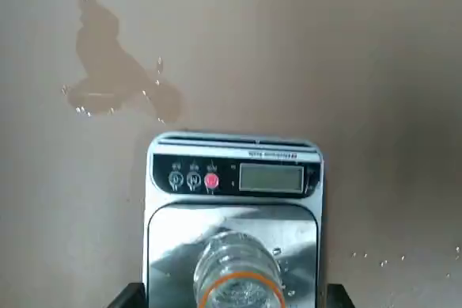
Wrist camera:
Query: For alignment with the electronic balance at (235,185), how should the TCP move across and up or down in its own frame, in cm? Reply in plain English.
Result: To center the electronic balance at (235,185) on the tool axis, the gripper moves 0.9 centimeters left and 4.0 centimeters up.
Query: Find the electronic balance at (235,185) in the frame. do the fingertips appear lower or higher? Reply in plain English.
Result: The fingertips are lower in the frame.
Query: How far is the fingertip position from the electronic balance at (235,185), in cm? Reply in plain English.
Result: The electronic balance at (235,185) is located 11.3 centimeters from the end effector's fingertips.
